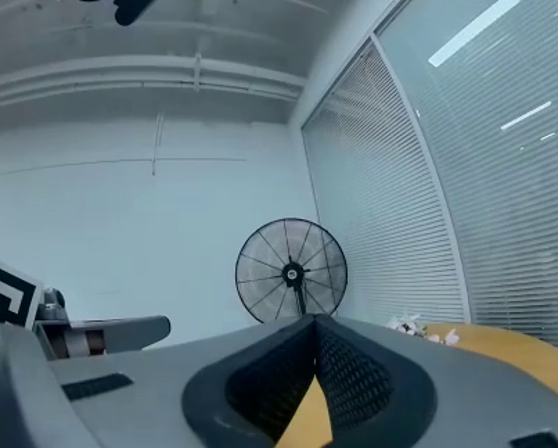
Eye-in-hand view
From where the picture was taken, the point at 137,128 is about 67 inches away.
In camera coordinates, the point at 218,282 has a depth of 63 inches.
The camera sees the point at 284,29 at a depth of 72 inches.
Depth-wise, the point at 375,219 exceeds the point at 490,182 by 24 inches.
